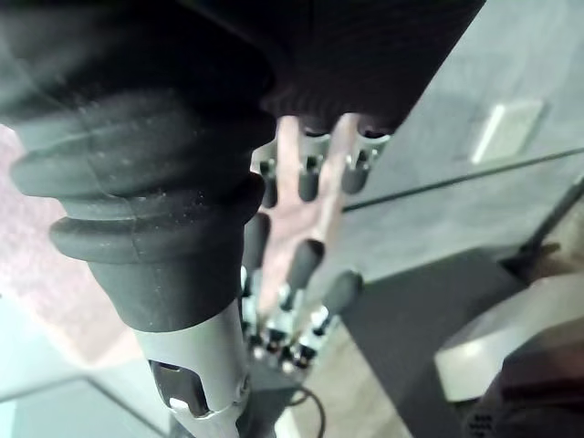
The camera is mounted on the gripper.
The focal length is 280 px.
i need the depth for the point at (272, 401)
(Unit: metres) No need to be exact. 0.18 m
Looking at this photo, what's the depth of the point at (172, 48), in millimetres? 41 mm
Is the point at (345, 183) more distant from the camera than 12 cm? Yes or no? Yes
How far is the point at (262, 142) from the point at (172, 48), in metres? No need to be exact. 0.03 m
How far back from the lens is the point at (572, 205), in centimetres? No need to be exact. 64 cm
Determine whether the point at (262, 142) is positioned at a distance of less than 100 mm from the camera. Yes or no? Yes
